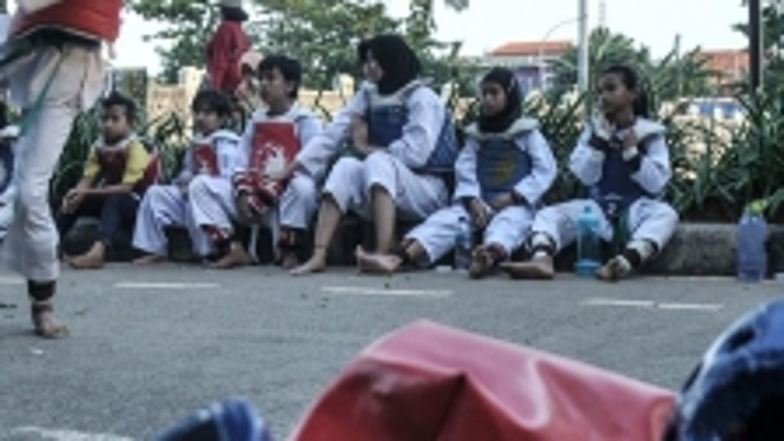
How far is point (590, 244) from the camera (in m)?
8.56
